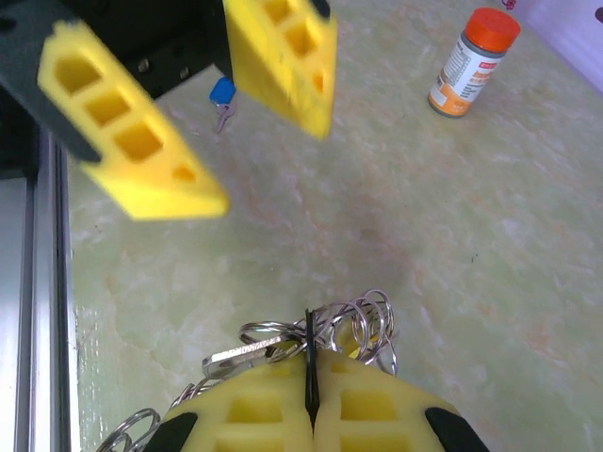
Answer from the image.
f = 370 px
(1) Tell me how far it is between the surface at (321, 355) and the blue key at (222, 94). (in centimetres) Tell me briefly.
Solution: My estimate is 36.6 cm.
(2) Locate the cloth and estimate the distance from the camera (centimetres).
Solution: I can't find the cloth in this picture.
